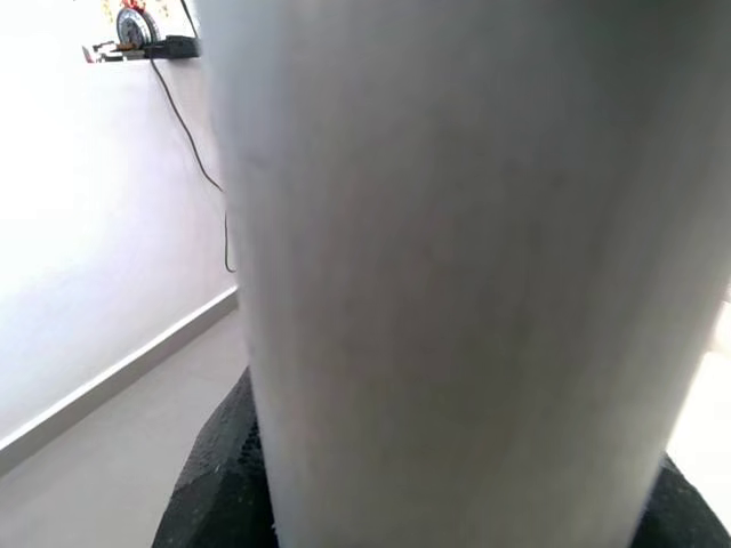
Operator: Distance of the leg near column 457, row 262 from the lens?
Robot: 59 millimeters
Operator: Find the distance between the point at column 329, row 456 and the camera.
Robot: 66 millimeters
Operator: How far does the camera sit from the point at column 643, row 337?
Robot: 61 millimeters
Operator: Find the distance between the point at column 588, row 444 and the camera.
Robot: 63 millimeters
